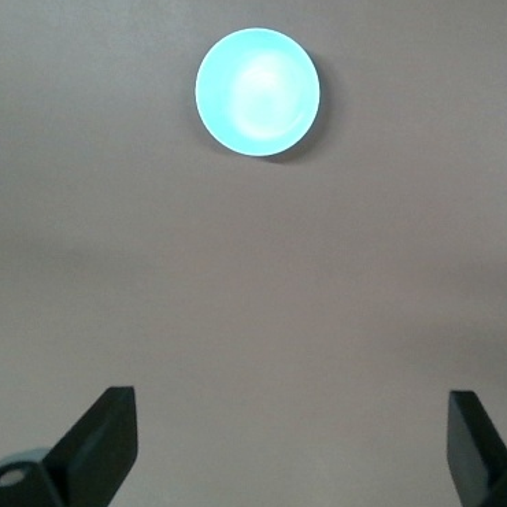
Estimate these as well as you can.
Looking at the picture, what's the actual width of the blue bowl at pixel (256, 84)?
To grasp the blue bowl at pixel (256, 84), the gripper must open about 12.0 centimetres.
